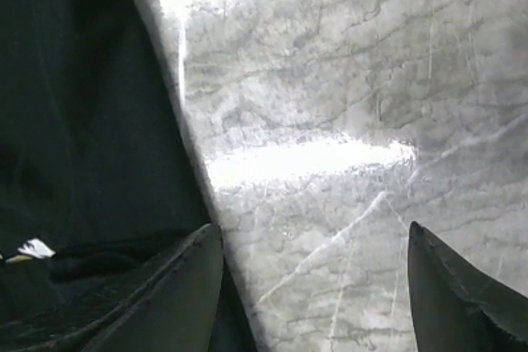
To line the gripper up with the black cloth @ x=39, y=132, it needs to move 11.4 centimeters left.
The approach-axis offset between the TCP and the black cloth @ x=39, y=132 is 6.5 centimeters.
